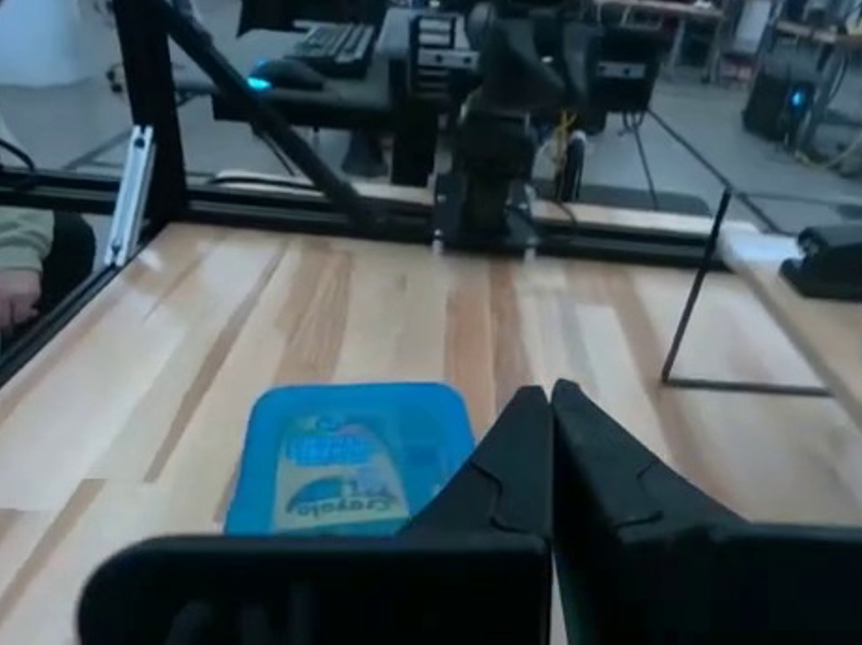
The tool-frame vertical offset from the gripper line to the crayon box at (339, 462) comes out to 14.9 centimeters down.
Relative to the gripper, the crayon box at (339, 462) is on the left.
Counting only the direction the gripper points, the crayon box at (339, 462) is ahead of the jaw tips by 20.1 centimeters.
